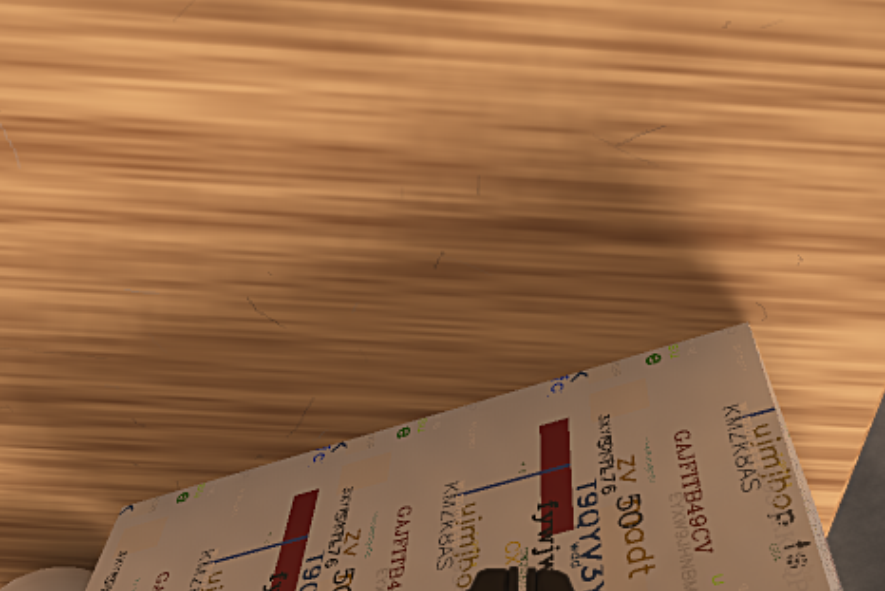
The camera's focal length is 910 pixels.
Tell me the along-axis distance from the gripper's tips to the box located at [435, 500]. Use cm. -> 5 cm.
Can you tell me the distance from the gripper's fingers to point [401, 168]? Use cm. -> 8 cm.
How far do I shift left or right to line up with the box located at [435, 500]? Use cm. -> 2 cm to the left.
